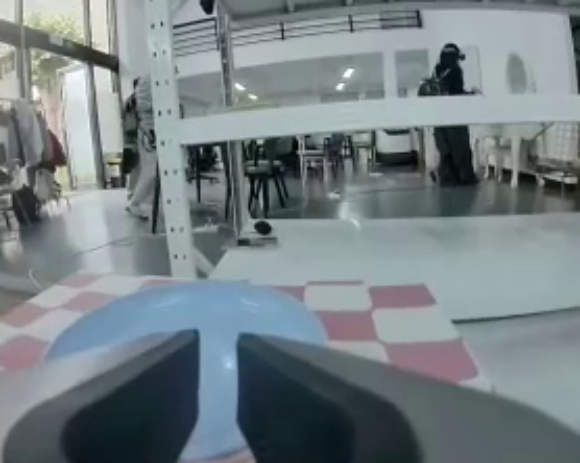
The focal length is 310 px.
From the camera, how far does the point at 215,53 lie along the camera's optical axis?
5634 millimetres

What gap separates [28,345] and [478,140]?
505.2cm

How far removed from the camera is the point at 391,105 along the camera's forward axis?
0.527 meters

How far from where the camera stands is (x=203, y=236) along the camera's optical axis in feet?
7.572

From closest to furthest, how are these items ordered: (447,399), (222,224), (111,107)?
(447,399) → (222,224) → (111,107)

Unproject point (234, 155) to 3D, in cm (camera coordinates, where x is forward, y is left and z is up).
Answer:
(112.5, 20.0, 28.0)

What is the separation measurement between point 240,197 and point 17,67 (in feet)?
14.362

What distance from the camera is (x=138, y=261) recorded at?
190.5 centimetres

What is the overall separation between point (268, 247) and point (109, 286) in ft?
1.660

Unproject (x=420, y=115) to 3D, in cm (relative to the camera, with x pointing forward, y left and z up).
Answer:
(53.0, -23.6, 19.6)

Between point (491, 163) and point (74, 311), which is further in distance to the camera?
point (491, 163)

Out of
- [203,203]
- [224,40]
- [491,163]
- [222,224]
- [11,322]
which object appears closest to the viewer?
[11,322]

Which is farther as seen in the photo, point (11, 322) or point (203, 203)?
point (203, 203)

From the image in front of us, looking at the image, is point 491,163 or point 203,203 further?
point 491,163

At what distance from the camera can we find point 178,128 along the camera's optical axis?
0.557 metres

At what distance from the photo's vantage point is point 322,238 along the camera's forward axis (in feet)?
3.233

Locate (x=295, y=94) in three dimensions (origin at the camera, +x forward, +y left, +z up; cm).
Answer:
(596.7, -17.0, 270.8)

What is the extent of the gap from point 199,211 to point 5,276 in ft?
6.072

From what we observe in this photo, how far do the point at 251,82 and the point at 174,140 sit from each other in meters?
6.093

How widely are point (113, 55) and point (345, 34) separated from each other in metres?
4.683

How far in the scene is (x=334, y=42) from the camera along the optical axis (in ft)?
18.292

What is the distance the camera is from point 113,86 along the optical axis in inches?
199.71

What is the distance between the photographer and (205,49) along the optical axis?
220.58 inches
